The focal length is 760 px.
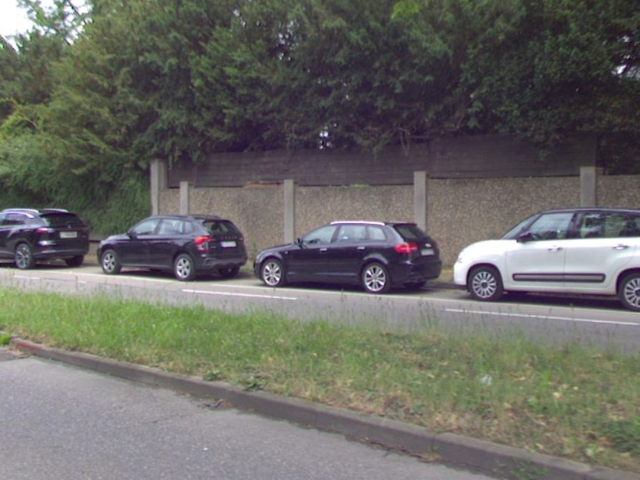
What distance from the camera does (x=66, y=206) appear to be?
2575 centimetres

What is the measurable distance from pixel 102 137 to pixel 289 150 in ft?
21.5

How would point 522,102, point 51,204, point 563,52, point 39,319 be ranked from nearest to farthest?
1. point 39,319
2. point 563,52
3. point 522,102
4. point 51,204

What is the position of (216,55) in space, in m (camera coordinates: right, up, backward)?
(-2.87, 5.02, -21.08)

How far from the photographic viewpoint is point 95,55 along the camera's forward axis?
74.8ft

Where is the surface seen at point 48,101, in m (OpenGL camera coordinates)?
(-9.84, 4.90, -27.51)

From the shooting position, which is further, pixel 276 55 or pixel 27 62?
pixel 27 62

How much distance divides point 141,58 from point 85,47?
2.02m

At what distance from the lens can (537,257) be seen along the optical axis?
42.4 ft

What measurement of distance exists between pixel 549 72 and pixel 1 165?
61.5 feet

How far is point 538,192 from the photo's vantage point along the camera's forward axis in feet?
54.6

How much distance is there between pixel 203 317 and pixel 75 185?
17.5 m

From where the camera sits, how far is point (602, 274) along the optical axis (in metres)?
12.3

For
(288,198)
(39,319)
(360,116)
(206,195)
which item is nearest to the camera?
(39,319)

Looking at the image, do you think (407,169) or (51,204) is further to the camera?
(51,204)

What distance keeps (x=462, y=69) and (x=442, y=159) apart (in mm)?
2188

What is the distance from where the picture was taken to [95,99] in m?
23.2

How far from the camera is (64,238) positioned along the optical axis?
21498mm

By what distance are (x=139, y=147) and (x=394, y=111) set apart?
8455 millimetres

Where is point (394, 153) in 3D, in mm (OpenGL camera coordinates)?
(1872, 2138, -19196)

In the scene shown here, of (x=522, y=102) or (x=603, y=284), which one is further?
(x=522, y=102)

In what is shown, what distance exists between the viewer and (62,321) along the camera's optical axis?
30.3 feet

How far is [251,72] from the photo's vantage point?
66.5ft
